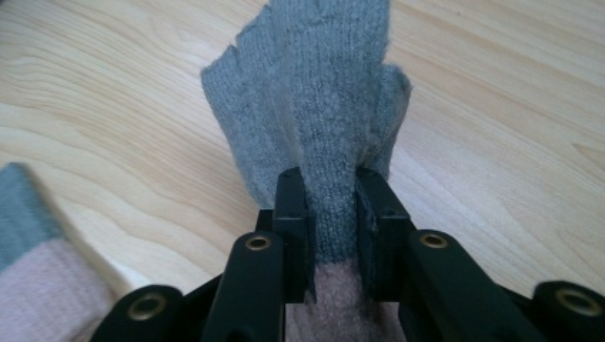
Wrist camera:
Depth estimate for pixel x=407, y=59, please. (in centimetres) A rough figure will do. Answer in JSON.
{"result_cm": 21}

I'm wondering how far pixel x=407, y=59 is from pixel x=401, y=26. (in centimetres) A rough figure will do. Answer in JSON.
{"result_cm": 3}

Pixel x=448, y=181 — depth? (in centimetres) A rough figure will do. Answer in JSON.
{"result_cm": 18}

how far is pixel x=33, y=272 from pixel x=448, y=181 in real life
(in centimetres) A rough figure will do. Answer in JSON.
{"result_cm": 23}

Find the distance between pixel x=401, y=26 and the camera. (in centimetres) A rough figure will do. Answer in JSON.
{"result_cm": 22}

In this picture, how far from the camera is pixel x=147, y=130? (in centimetres) A rough figure will do. Answer in JSON.
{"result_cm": 20}

Camera-to-pixel x=33, y=272 range? (in centimetres) A rough figure will do. Answer in JSON.
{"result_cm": 16}

How far is pixel x=534, y=74 from me, looking through this camera? (in centimetres) A rough figure will do. Answer in JSON.
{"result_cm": 20}

